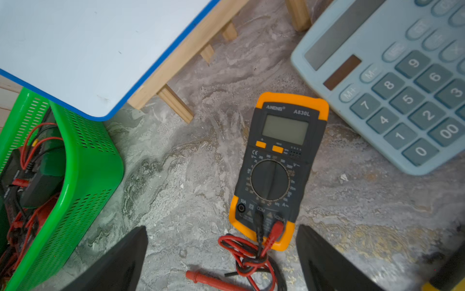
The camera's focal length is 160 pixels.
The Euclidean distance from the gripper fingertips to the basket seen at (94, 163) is 25 centimeters.
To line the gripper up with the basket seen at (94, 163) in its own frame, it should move 19 centimeters to the left and 5 centimeters down.
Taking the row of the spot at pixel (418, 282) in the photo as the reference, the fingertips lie above it.
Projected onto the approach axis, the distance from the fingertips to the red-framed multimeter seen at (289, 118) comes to 10 centimeters.
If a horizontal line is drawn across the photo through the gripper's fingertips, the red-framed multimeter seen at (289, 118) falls above it.
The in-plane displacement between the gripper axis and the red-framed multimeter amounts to 7 centimeters to the right and 4 centimeters up.
